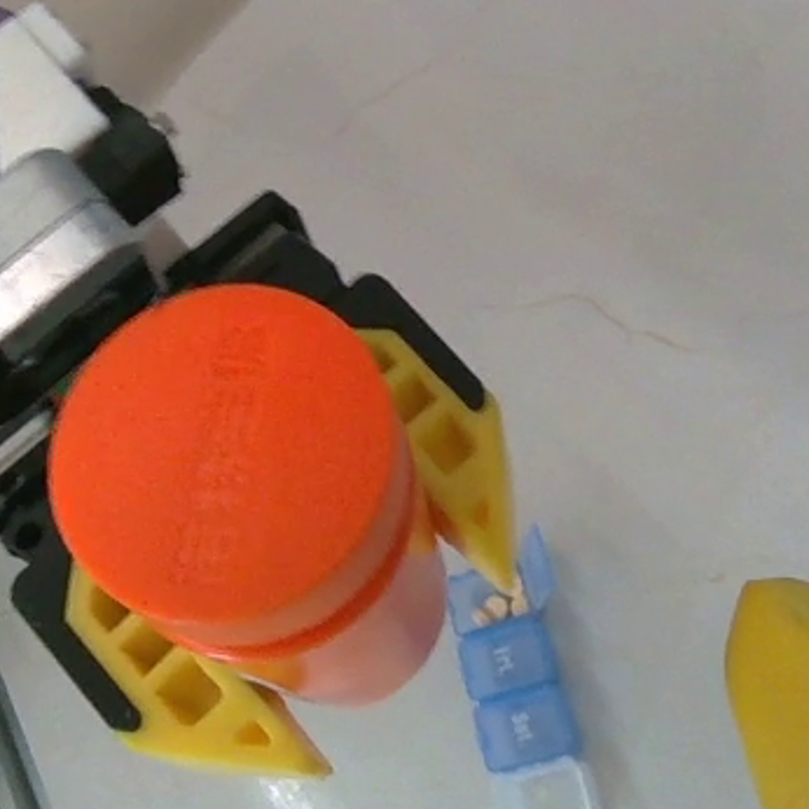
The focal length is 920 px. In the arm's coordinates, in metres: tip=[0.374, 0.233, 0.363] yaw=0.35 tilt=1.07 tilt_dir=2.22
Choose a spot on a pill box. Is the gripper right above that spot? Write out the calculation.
Pill box: at (522, 711)
Where the gripper would land: (756, 766)
Gap right in the picture ≈ -0.089 m
Gap up in the picture ≈ 0.022 m
Picture right, in the arm's axes = (cos(yaw), sin(yaw)) = (cos(0.35), sin(0.35)) = (0.939, 0.343)
Picture up, in the arm's axes = (-sin(yaw), cos(yaw)) = (-0.343, 0.939)
Move = gap right × picture right + gap up × picture up = -0.089 × (0.939, 0.343) + 0.022 × (-0.343, 0.939) = (-0.091, -0.010) m
Goal = tip + move = (0.374, 0.233) + (-0.091, -0.010) = (0.283, 0.223) m
Length of the move = √((-0.091)² + (-0.010)²) = 0.092 m
Lined up (within 0.02 m)? 0.092 ≥ 0.02, so no
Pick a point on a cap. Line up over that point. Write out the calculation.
Cap: at (230, 443)
Where the gripper would land: (756, 766)
Gap right in the picture ≈ -0.024 m
Gap up in the picture ≈ 0.027 m
Picture right, in the arm's axes = (cos(yaw), sin(yaw)) = (cos(0.35), sin(0.35)) = (0.939, 0.343)
Picture up, in the arm's axes = (-sin(yaw), cos(yaw)) = (-0.343, 0.939)
Move = gap right × picture right + gap up × picture up = -0.024 × (0.939, 0.343) + 0.027 × (-0.343, 0.939) = (-0.032, 0.017) m
Goal = tip + move = (0.374, 0.233) + (-0.032, 0.017) = (0.342, 0.250) m
Length of the move = √((-0.032)² + 0.017²) = 0.036 m
Lined up before the move (within 0.02 m)? 0.036 ≥ 0.02, so no
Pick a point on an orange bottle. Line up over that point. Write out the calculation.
Orange bottle: at (265, 501)
Where the gripper would land: (756, 766)
Gap right in the picture ≈ -0.020 m
Gap up in the picture ≈ 0.019 m
Picture right, in the arm's axes = (cos(yaw), sin(yaw)) = (cos(0.35), sin(0.35)) = (0.939, 0.343)
Picture up, in the arm's axes = (-sin(yaw), cos(yaw)) = (-0.343, 0.939)
Move = gap right × picture right + gap up × picture up = -0.020 × (0.939, 0.343) + 0.019 × (-0.343, 0.939) = (-0.025, 0.011) m
Goal = tip + move = (0.374, 0.233) + (-0.025, 0.011) = (0.349, 0.244) m
Length of the move = √((-0.025)² + 0.011²) = 0.027 m
Lined up before the move (within 0.02 m)? 0.027 ≥ 0.02, so no
